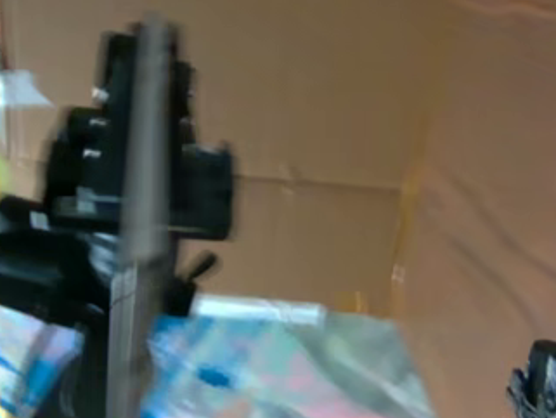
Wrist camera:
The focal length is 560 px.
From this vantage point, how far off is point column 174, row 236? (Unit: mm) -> 274 millimetres
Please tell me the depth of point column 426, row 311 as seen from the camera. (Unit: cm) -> 74.6 centimetres
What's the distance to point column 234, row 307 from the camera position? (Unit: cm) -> 91.9 centimetres
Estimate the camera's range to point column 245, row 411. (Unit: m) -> 1.018 metres
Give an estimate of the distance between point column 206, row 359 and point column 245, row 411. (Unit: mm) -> 128 millimetres
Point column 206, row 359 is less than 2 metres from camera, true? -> yes
